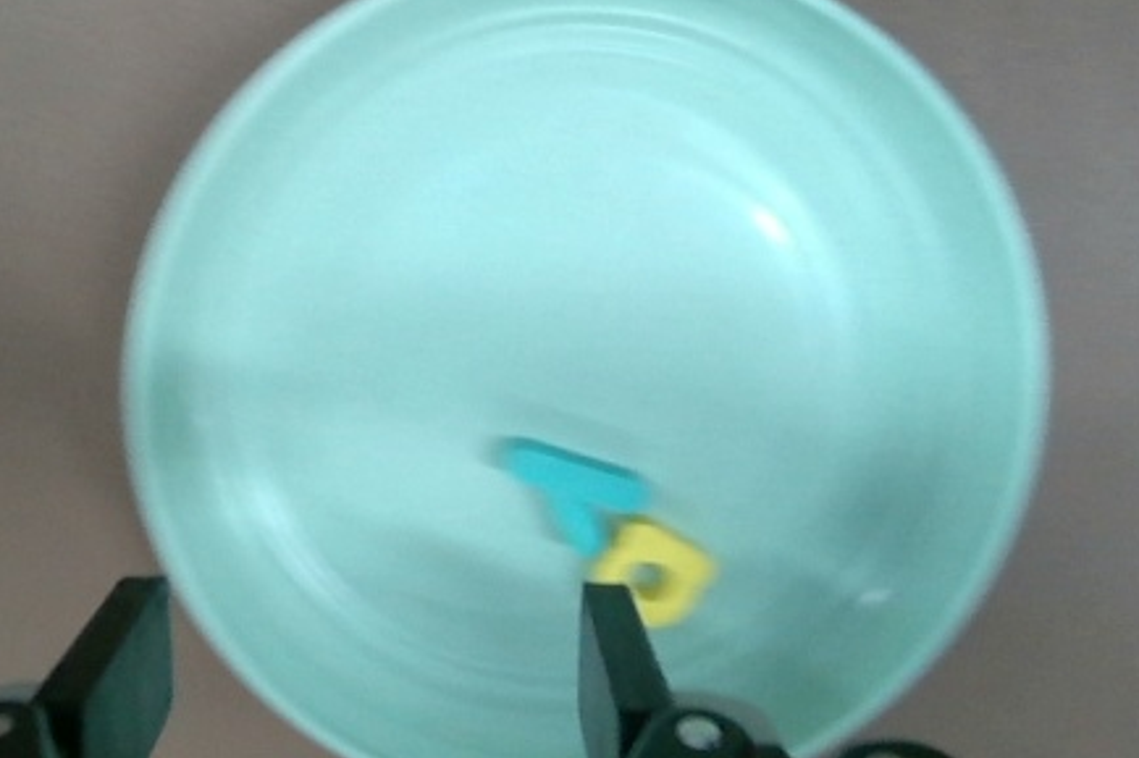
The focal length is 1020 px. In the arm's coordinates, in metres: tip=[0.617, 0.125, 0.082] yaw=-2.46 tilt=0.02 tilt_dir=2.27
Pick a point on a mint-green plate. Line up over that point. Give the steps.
Mint-green plate: pixel (607, 198)
Where the gripper would land: (399, 464)
Gap right in the picture: about 0.050 m
Gap up in the picture: about 0.063 m
Picture right, in the arm's axes = (cos(yaw), sin(yaw)) = (cos(-2.46), sin(-2.46)) = (-0.777, -0.630)
Picture up, in the arm's axes = (-sin(yaw), cos(yaw)) = (0.630, -0.777)
Move = gap right * picture right + gap up * picture up = 0.050 * (-0.777, -0.630) + 0.063 * (0.630, -0.777) = (0.001, -0.080) m
Target = tip + move = (0.617, 0.125) + (0.001, -0.080) = (0.618, 0.045) m
Length of the move = sqrt(0.001^2 + (-0.080)^2) = 0.080 m
Lined up already (within 0.02 m)? 0.080 >= 0.02, so no
